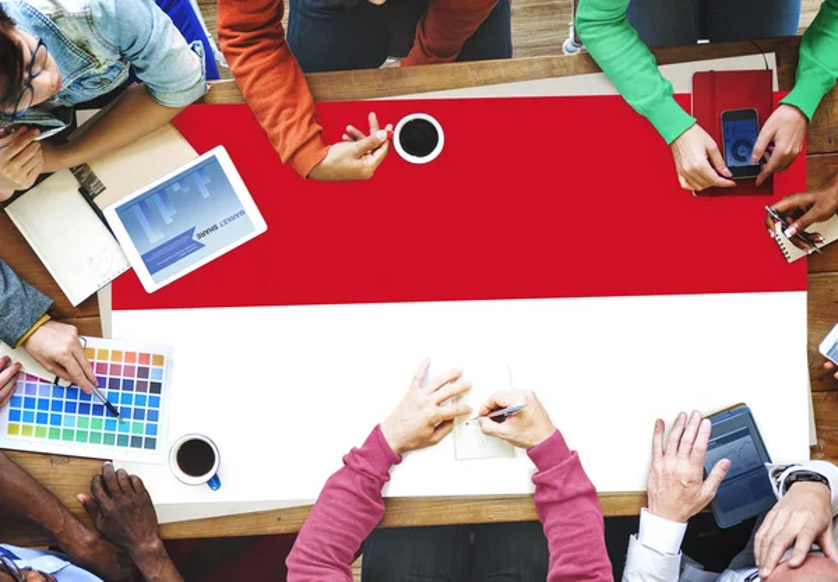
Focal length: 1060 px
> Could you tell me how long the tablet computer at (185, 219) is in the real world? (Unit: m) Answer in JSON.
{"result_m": 0.24}
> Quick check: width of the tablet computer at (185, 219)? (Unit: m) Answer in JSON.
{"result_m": 0.17}
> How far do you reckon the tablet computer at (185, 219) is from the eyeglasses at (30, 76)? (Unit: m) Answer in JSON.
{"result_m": 0.37}
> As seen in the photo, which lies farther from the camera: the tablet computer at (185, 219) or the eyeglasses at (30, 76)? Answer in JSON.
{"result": "tablet computer"}
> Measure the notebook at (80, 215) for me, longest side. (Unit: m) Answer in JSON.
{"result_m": 0.33}
